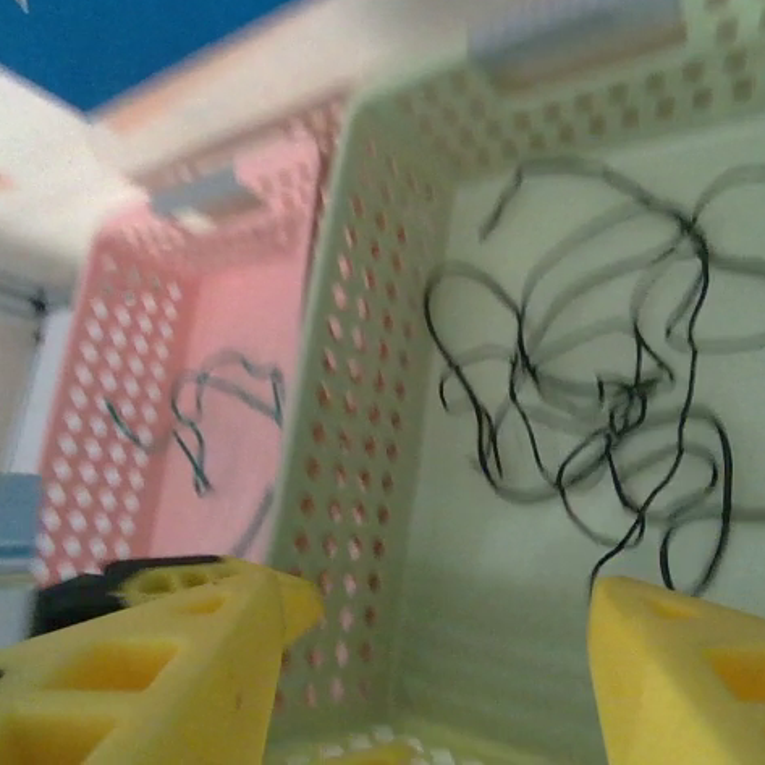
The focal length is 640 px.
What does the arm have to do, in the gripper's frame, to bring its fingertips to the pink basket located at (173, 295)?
left: 7.2 inches, down: 3.0 inches and forward: 13.9 inches
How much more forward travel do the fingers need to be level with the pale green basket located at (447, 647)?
5.0 inches
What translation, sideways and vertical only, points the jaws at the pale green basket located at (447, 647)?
right: 0.2 inches and down: 6.3 inches
